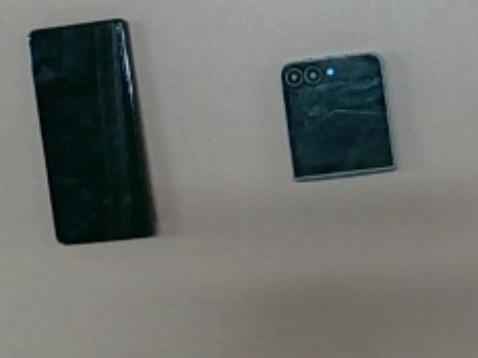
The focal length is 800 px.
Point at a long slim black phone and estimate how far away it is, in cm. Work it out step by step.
Position in the image: (85, 94)
Endpoints: (77, 26), (107, 241)
Span in the image = sqrt((107 - 77)^2 + (241 - 26)^2) = 217 px
Real span: about 15.5 cm
Depth = focal length * real span / span in the image = 800 * 15.5 / 217 = 57.1 cm
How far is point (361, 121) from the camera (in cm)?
56.0
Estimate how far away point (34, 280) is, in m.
0.59
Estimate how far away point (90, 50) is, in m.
0.56
